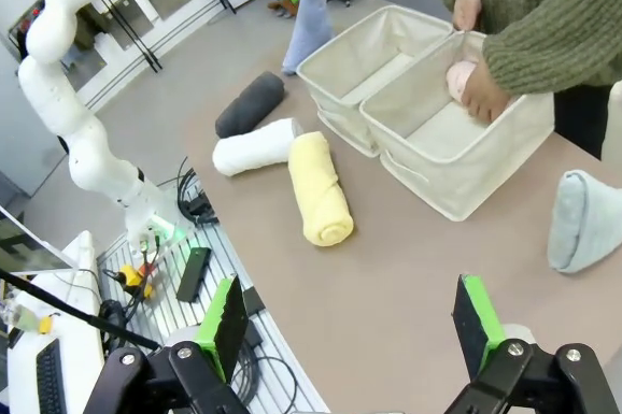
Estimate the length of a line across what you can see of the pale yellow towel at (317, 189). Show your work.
Physical span ≈ 7.6 cm
Edge pixels: (296, 197), (337, 183)
Span in the image = √((337 − 296)² + (197 − 183)²) = 43 px
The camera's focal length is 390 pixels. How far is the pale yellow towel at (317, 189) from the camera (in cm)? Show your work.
Depth = focal length × physical span ÷ span in the image = 390 × 7.6 ÷ 43 = 68.9 cm
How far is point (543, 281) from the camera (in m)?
0.508
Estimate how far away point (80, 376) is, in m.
0.779
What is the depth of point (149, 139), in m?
2.874
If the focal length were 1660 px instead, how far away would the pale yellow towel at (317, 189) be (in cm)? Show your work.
Depth = focal length × physical span ÷ span in the image = 1660 × 7.6 ÷ 43 = 293.4 cm
